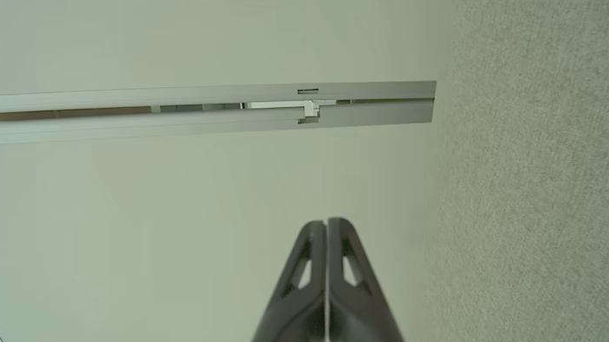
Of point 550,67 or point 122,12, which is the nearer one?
point 550,67

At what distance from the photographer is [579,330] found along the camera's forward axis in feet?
0.627

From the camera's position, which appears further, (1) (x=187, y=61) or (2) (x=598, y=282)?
(1) (x=187, y=61)

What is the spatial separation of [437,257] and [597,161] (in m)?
0.227

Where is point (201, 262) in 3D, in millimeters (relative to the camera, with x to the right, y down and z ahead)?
(-208, 188, 871)

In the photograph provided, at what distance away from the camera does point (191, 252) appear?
85.8 centimetres

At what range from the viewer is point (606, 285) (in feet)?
0.571

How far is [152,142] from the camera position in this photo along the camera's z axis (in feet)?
2.432

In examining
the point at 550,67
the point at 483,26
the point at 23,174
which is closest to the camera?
the point at 550,67

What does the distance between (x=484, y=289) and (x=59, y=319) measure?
3.126 feet

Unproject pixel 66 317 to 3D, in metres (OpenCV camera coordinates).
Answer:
(-0.522, 0.322, 0.924)

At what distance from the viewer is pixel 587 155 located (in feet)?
0.610

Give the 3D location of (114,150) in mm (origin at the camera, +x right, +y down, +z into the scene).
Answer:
(-324, -34, 742)

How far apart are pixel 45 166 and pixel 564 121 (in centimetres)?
79.3

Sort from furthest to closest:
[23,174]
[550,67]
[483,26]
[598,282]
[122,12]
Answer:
[23,174], [122,12], [483,26], [550,67], [598,282]

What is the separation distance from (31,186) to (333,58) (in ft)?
1.892

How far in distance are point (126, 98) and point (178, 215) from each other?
237 millimetres

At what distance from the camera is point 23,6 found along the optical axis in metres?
0.635

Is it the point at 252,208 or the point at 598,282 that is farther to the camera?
the point at 252,208

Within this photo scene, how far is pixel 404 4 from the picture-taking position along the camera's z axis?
2.159 ft

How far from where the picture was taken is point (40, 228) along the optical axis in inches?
31.83

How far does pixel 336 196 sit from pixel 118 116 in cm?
40.5

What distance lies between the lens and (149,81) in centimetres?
69.6
